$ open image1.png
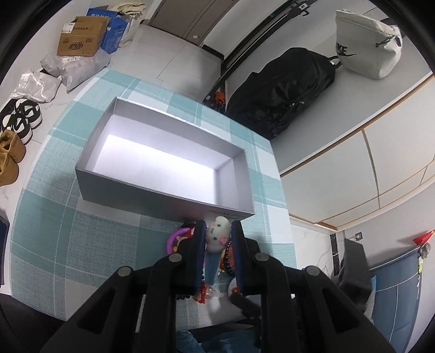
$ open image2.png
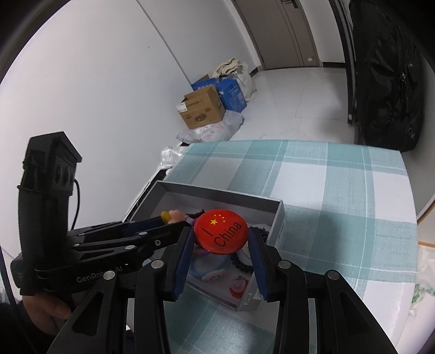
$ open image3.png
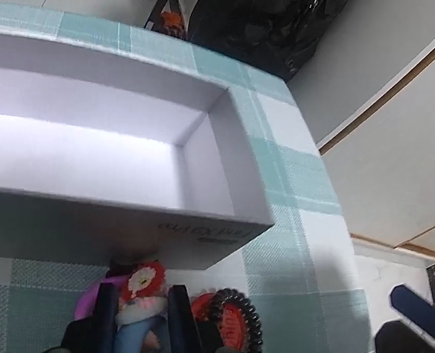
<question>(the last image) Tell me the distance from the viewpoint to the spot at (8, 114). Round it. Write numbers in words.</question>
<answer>seventeen centimetres</answer>
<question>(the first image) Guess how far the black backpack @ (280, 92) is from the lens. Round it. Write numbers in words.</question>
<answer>forty-four centimetres</answer>
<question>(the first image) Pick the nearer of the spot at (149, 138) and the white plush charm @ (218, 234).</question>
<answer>the white plush charm @ (218, 234)</answer>
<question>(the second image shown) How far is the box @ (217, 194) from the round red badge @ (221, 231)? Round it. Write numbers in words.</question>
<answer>seven centimetres</answer>
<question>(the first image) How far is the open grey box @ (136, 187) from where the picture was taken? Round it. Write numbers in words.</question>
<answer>twelve centimetres</answer>
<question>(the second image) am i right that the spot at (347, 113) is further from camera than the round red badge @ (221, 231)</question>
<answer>yes</answer>
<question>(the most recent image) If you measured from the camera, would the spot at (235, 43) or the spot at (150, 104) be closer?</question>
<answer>the spot at (150, 104)</answer>
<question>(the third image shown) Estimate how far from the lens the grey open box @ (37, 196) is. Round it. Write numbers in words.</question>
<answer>nine centimetres</answer>
